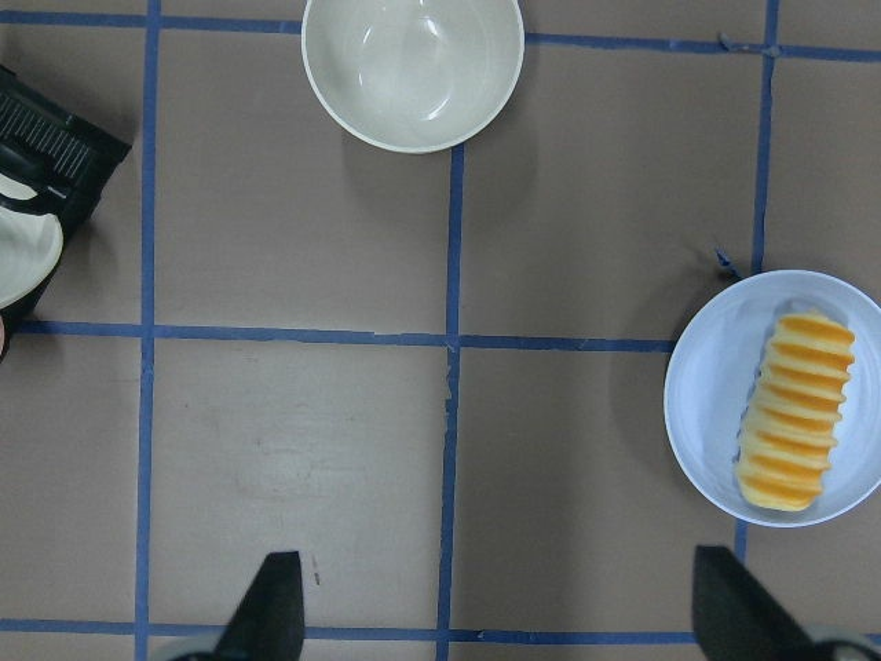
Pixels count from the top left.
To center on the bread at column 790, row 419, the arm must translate right.
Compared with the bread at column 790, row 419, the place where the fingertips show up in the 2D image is lower.
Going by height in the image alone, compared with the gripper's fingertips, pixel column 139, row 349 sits higher.
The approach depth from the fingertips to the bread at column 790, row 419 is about 31 centimetres.
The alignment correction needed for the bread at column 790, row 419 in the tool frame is 24 centimetres to the right and 4 centimetres down.
